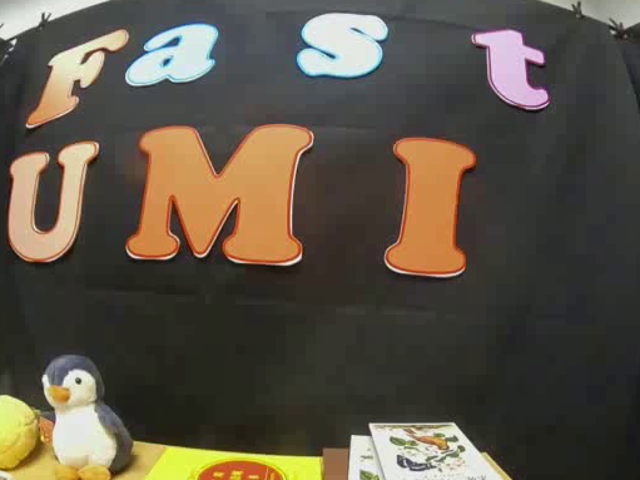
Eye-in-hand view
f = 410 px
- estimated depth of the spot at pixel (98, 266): 82 cm
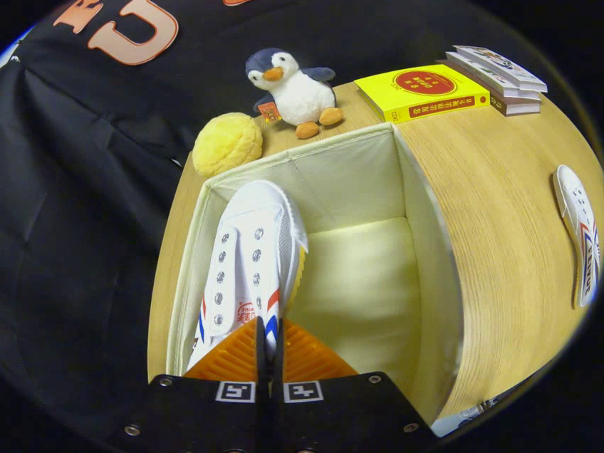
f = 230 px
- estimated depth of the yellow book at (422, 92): 34 cm
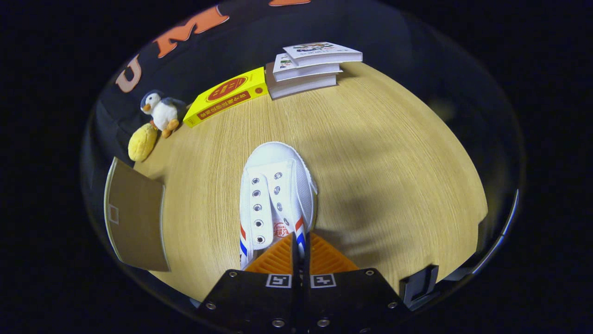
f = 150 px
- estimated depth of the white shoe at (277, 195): 15 cm
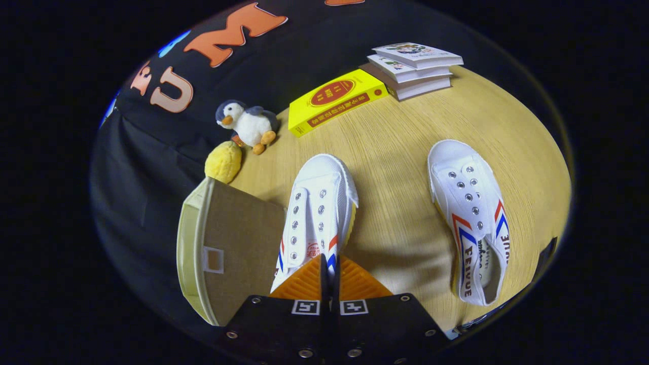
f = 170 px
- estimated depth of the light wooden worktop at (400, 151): 26 cm
